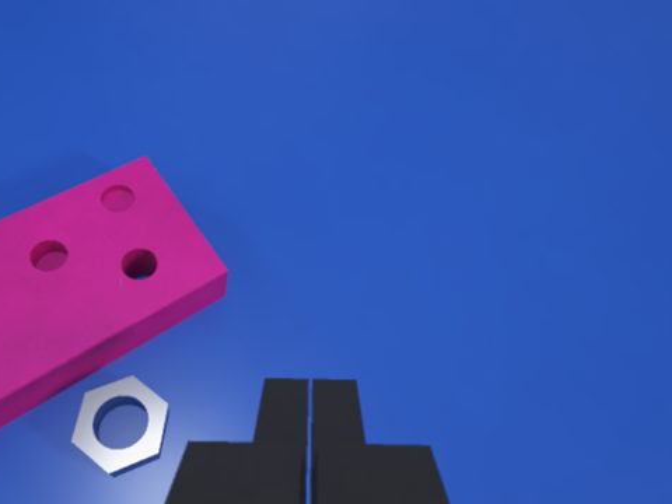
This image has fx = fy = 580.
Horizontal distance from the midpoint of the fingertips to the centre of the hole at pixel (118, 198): 9.9 centimeters
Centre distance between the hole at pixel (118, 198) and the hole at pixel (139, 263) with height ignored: 2.7 centimeters
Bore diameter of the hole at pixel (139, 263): 1.2 centimeters
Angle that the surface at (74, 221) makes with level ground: 0°
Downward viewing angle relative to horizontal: 60°
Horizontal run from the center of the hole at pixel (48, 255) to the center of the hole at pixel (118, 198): 3.0 centimeters
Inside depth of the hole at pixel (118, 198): 0.4 centimeters
